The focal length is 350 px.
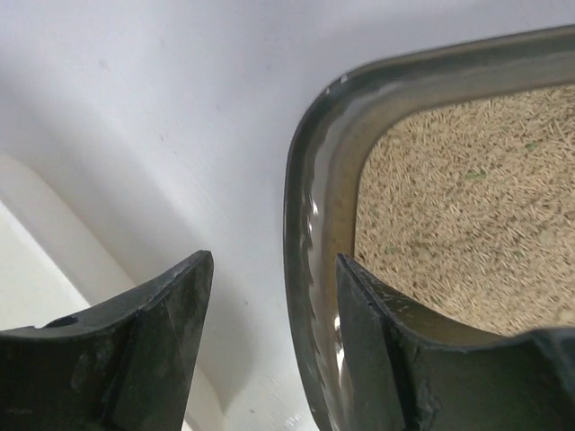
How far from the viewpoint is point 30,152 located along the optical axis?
0.28 metres

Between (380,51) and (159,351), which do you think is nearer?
(159,351)

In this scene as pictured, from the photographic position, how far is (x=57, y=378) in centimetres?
5.3

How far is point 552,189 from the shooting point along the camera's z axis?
0.749 feet

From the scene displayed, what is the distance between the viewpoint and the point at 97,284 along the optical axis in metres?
0.22

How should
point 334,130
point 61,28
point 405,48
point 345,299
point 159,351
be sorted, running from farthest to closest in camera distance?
point 61,28 → point 405,48 → point 334,130 → point 345,299 → point 159,351

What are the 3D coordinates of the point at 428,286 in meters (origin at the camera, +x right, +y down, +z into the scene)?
(0.099, 0.048, 0.244)

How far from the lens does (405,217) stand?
0.796ft

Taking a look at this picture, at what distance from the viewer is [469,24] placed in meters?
0.23

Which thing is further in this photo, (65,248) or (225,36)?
(225,36)

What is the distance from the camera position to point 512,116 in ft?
0.73

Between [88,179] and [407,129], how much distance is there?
24.4 cm

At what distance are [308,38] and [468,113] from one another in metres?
0.12

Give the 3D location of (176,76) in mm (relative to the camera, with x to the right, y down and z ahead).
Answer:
(-81, -105, 259)

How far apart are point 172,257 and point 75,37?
18.2 centimetres

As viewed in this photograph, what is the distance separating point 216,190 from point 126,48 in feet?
0.41

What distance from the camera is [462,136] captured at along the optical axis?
23.1 centimetres

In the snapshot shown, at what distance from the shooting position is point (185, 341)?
0.365ft

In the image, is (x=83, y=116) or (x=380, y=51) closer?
(x=380, y=51)

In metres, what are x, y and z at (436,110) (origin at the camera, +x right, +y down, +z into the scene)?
(0.098, -0.070, 0.228)

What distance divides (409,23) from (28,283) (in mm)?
364

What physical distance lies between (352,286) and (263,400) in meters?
0.23

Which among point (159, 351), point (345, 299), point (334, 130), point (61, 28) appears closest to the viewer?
point (159, 351)
